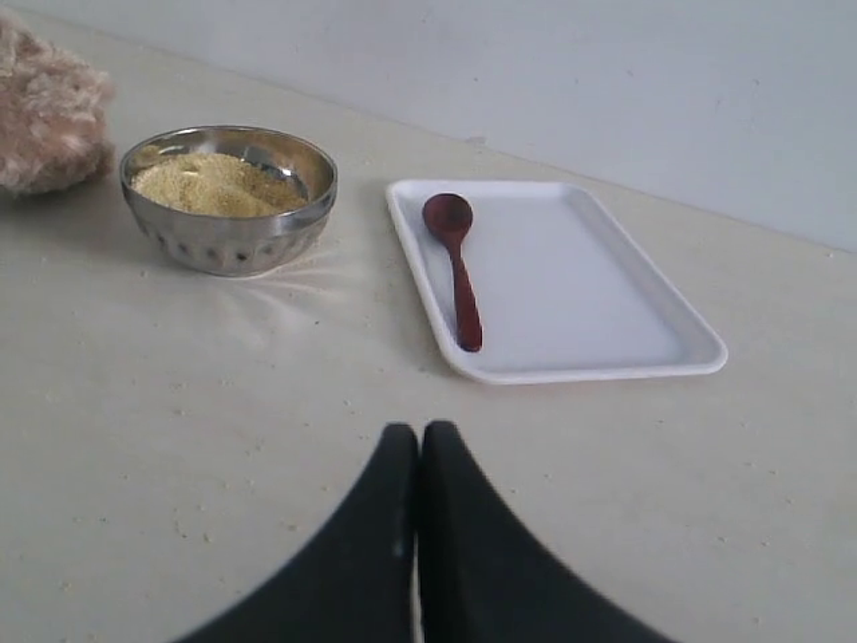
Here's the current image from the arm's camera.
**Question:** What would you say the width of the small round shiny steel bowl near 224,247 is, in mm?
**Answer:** About 125 mm across.

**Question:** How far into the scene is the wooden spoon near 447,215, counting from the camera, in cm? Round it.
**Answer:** The wooden spoon near 447,215 sits about 53 cm away.

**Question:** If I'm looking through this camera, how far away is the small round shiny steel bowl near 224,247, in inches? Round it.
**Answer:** Close to 16 in.

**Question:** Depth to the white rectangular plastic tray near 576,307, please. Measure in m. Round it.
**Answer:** The white rectangular plastic tray near 576,307 sits about 0.47 m away.

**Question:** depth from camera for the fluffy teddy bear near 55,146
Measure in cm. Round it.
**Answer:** The fluffy teddy bear near 55,146 sits about 45 cm away.

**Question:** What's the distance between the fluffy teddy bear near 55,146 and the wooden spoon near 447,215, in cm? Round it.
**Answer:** 28 cm

